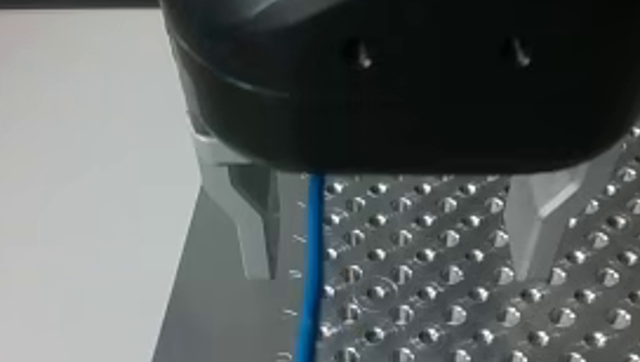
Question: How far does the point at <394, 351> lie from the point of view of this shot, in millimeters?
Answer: 258 mm

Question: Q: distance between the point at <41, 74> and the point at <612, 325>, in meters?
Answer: 0.364 m

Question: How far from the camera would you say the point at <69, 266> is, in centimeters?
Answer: 32.0 cm

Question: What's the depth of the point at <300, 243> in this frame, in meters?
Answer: 0.301 m

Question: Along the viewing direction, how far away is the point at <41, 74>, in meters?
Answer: 0.457 m

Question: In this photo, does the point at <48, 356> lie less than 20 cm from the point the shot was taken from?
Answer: nope

